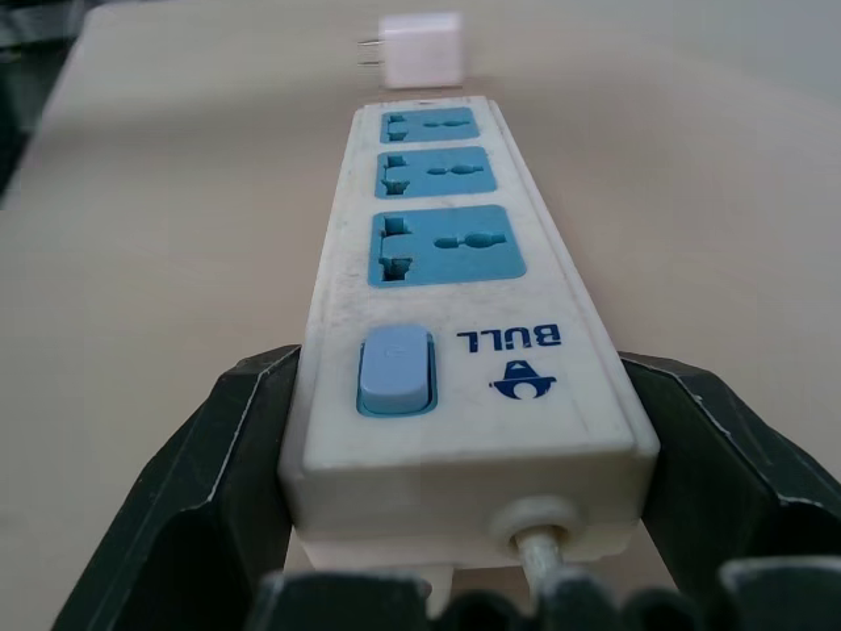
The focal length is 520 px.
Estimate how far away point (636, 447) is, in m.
0.07
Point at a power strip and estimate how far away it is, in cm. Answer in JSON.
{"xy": [468, 414], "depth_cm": 7.7}
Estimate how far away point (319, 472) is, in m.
0.07
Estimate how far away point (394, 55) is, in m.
0.25
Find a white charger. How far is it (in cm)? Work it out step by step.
Position in the image: (418, 45)
Edges: (378, 52), (461, 48)
Size in the image = sqrt((461 - 378)**2 + (52 - 48)**2) = 83 px
True size ~ 4.1 cm
Depth = focal length * true size / size in the image = 520 * 4.1 / 83 = 25.7 cm
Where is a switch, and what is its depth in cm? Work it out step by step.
Position in the image: (396, 373)
Edges: (360, 370), (430, 370)
Size in the image = 430 - 360 = 70 px
True size ~ 1.1 cm
Depth = focal length * true size / size in the image = 520 * 1.1 / 70 = 8.2 cm
